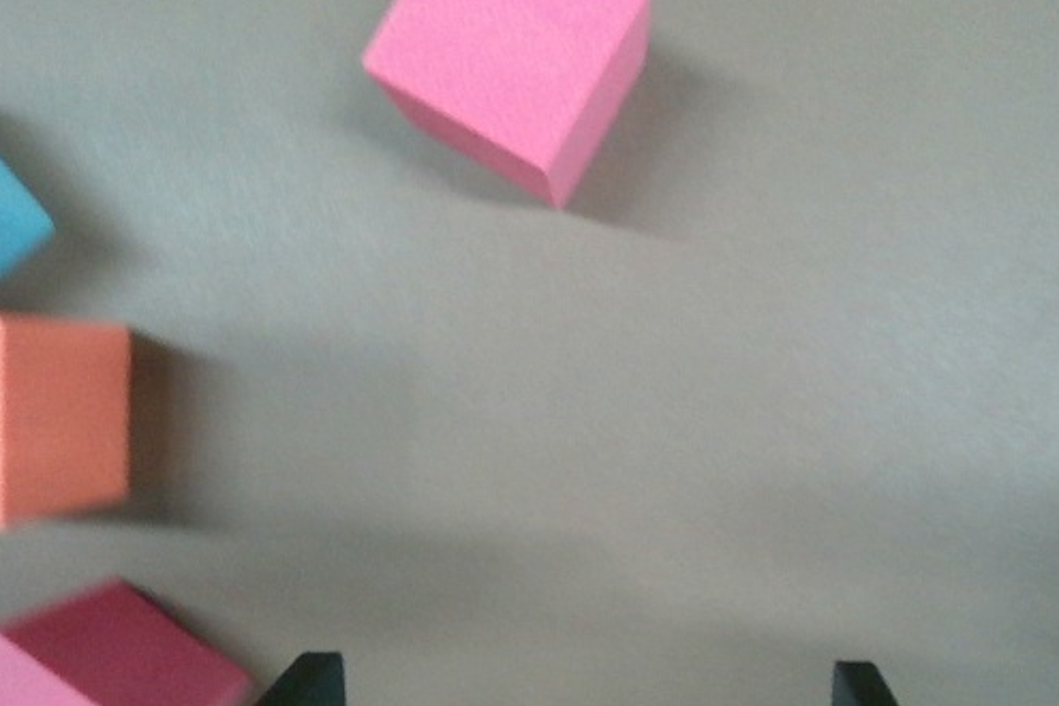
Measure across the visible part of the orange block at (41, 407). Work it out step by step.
Actual size ≈ 6.0 cm
Endpoints: (41, 317), (41, 516)
Size in the image = 516 − 317 = 199 px
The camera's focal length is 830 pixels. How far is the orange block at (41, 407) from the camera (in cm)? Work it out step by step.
Depth = focal length × actual size / size in the image = 830 × 6.0 / 199 = 25.0 cm
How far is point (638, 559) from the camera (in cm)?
29.5
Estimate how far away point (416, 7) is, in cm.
22.9
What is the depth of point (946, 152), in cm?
29.2
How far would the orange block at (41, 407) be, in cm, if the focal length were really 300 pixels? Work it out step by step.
Depth = focal length × actual size / size in the image = 300 × 6.0 / 199 = 9.0 cm
